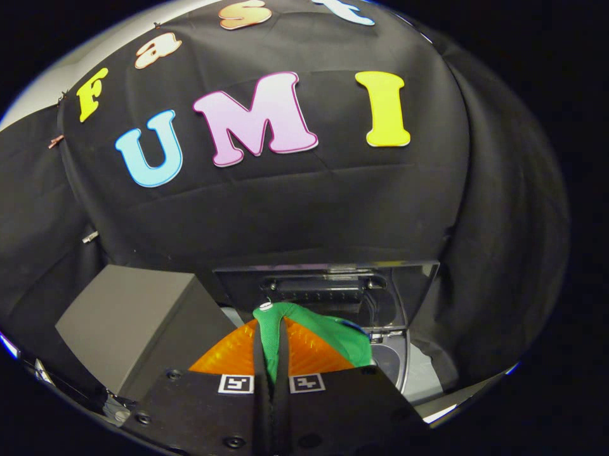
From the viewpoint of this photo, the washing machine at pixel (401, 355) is 30.6cm away.
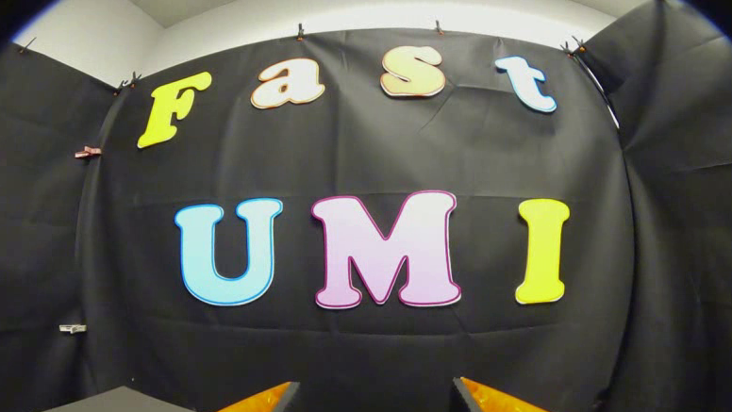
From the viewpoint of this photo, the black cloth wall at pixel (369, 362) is 65.9cm away.
